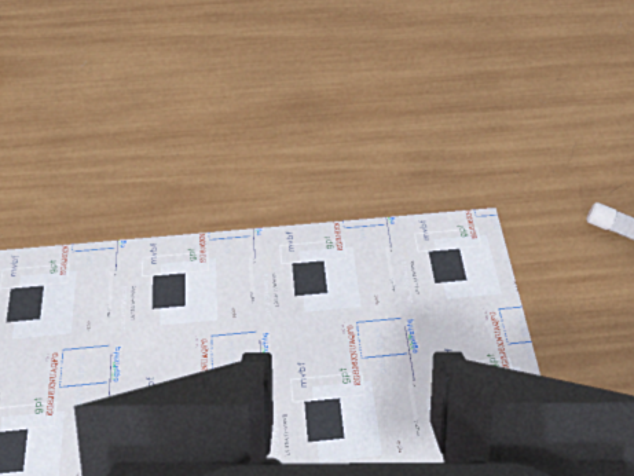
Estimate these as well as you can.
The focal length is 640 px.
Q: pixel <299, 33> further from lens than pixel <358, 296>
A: yes
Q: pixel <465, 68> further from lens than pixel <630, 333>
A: yes
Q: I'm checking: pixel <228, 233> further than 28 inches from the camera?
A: no
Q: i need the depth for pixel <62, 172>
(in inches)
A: 12.9 inches
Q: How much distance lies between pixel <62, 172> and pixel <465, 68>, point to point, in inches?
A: 9.0 inches
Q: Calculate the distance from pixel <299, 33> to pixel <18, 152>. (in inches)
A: 6.7 inches
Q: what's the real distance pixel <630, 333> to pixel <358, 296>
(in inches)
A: 4.9 inches
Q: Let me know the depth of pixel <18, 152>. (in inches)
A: 13.2 inches
